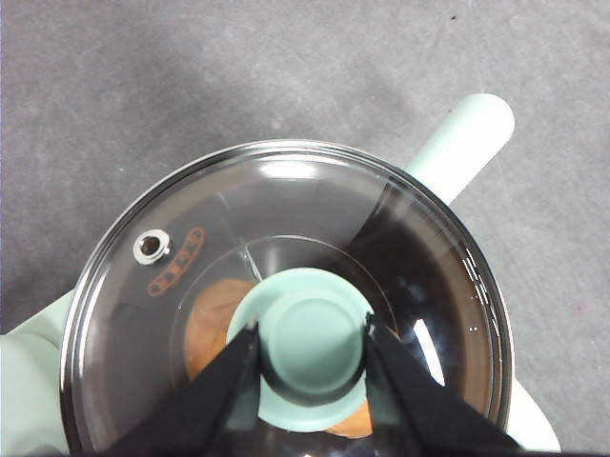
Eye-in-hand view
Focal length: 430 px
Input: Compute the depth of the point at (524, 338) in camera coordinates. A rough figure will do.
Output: I'd estimate 31cm.
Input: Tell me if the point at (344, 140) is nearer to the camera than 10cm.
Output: no
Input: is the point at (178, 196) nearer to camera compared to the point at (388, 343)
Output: no
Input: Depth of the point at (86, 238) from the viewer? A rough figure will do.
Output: That's 30cm.
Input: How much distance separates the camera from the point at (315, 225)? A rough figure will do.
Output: Roughly 17cm from the viewpoint.
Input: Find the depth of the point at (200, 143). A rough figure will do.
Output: 32cm or so.
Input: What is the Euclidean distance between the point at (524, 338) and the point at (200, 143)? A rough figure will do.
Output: Roughly 28cm in a straight line.
